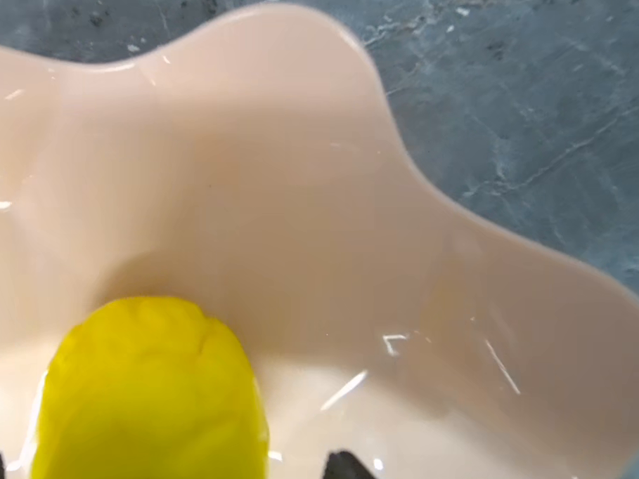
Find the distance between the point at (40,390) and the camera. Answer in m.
~0.148 m.
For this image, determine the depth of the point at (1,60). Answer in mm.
~94 mm.
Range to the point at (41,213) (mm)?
~128 mm.
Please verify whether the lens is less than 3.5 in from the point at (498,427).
No.
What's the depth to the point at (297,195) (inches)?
~5.5 in.
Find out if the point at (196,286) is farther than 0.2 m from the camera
No.
